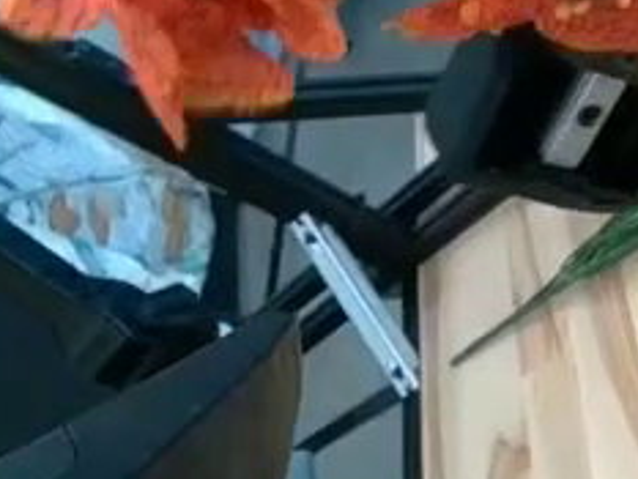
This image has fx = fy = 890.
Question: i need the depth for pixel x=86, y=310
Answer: 82.5 cm

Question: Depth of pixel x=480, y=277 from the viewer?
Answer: 65.2 cm

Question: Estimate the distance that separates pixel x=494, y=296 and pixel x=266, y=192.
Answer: 18.5 cm

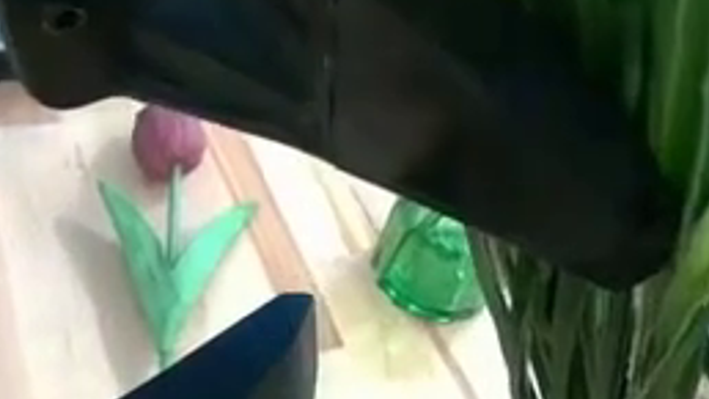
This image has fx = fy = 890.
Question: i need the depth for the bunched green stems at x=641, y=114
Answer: 7.9 cm

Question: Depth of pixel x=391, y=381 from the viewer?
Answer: 41.2 cm

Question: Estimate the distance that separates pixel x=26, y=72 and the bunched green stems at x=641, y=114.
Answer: 6.7 cm

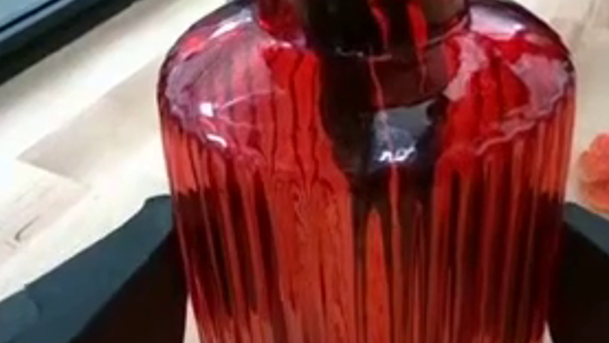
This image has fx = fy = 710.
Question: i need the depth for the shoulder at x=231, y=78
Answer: 8.3 cm

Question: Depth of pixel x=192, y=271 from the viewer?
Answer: 9.6 cm

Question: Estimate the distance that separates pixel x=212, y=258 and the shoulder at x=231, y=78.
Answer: 2.3 cm

